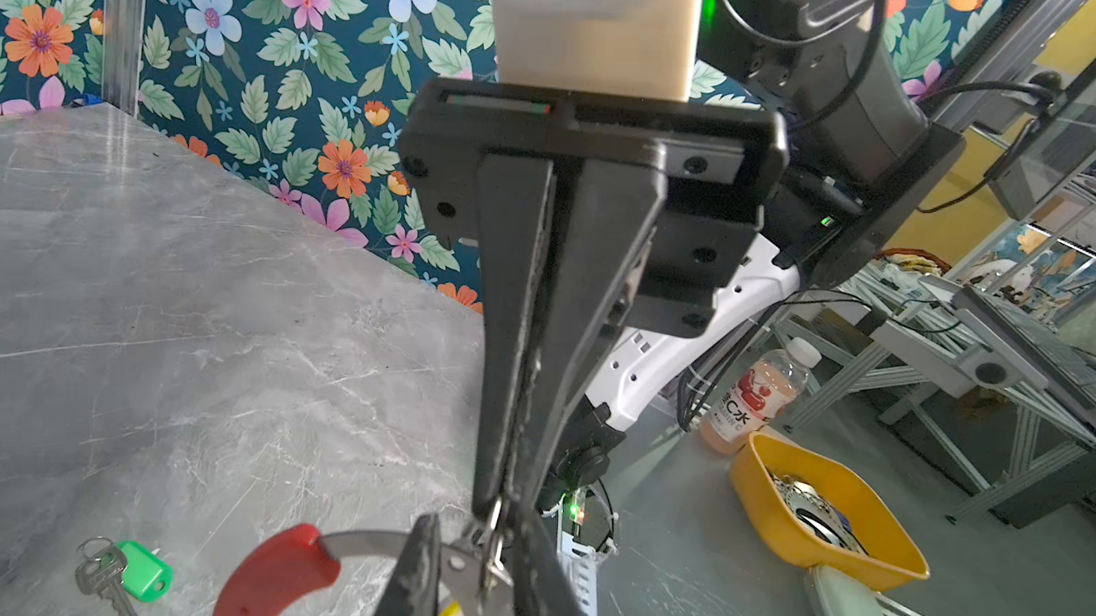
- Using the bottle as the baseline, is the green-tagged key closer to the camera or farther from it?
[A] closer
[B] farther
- [A]
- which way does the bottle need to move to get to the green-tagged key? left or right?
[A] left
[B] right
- [A]
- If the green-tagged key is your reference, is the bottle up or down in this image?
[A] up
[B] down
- [A]
